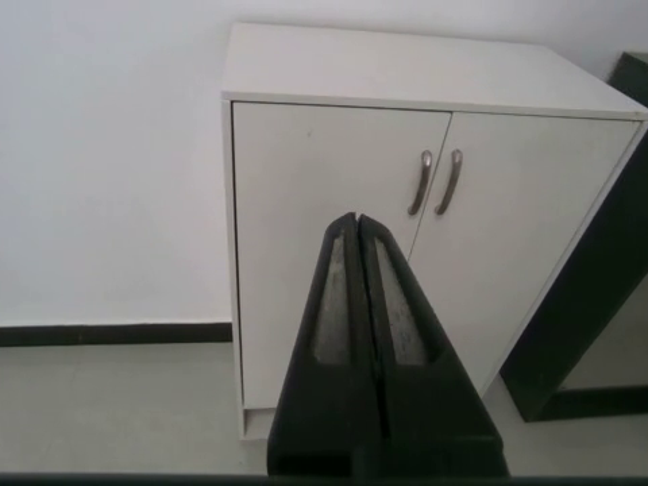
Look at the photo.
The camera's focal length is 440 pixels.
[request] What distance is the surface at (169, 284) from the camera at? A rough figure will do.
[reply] approx. 453 millimeters
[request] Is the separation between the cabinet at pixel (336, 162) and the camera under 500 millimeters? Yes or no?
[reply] yes
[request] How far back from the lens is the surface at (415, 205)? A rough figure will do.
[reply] approx. 259 millimeters
